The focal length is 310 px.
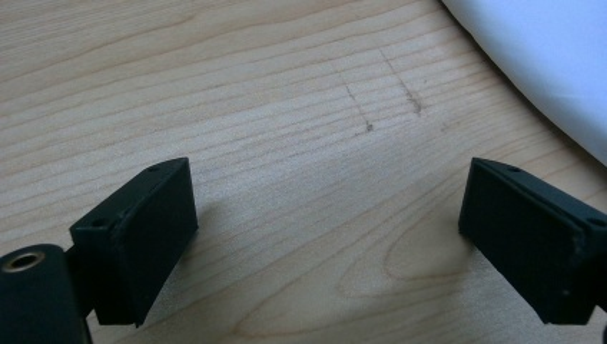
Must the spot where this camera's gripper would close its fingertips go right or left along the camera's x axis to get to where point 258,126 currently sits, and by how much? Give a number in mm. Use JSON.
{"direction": "left", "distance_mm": 26}

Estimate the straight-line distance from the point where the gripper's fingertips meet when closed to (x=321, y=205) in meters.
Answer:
0.012

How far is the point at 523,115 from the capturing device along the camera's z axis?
0.118 m

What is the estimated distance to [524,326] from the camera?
3.43 inches

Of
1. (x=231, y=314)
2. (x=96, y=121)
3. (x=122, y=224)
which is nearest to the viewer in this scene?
(x=122, y=224)

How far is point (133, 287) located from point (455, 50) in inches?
5.62

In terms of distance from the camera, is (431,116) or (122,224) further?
(431,116)

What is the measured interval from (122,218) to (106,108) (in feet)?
0.254

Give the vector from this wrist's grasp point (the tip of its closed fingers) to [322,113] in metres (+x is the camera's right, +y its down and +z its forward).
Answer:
(-0.002, -0.030, 0.004)

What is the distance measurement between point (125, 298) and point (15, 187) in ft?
0.256

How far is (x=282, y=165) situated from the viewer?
109 mm

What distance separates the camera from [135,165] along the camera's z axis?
0.356ft

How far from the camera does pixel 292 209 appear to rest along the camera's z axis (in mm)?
102

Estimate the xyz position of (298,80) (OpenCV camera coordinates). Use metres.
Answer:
(-0.002, -0.037, 0.124)

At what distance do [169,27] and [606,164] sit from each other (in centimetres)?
17.3

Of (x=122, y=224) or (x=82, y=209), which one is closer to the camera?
(x=122, y=224)

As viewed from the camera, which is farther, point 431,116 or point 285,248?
point 431,116

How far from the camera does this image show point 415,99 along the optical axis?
12.1cm

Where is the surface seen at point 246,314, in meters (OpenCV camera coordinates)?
(-0.016, 0.041, 0.088)

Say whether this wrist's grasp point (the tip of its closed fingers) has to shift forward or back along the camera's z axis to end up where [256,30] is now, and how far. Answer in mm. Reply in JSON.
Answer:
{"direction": "forward", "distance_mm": 23}

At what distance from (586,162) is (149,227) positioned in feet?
0.463

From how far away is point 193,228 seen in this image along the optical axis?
96mm

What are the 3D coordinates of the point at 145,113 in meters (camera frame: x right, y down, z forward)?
(-0.060, -0.022, 0.118)

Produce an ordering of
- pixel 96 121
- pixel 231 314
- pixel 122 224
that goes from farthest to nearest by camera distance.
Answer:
pixel 96 121 → pixel 231 314 → pixel 122 224

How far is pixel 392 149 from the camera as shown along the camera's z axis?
111 millimetres

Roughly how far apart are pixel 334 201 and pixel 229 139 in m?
0.044

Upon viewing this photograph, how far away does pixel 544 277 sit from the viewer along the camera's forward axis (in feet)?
0.203
